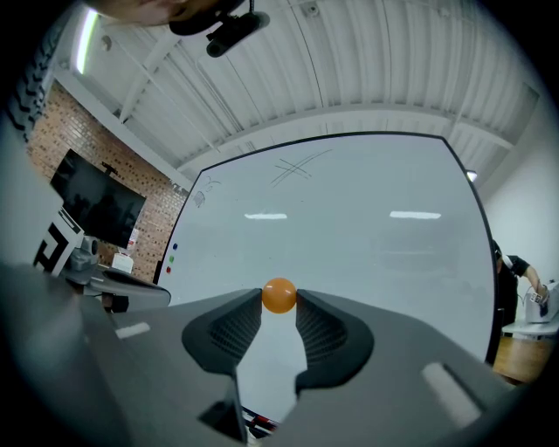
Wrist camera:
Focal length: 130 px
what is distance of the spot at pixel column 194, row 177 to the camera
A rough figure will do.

2637 mm

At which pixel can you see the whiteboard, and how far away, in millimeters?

column 350, row 236, 271 mm

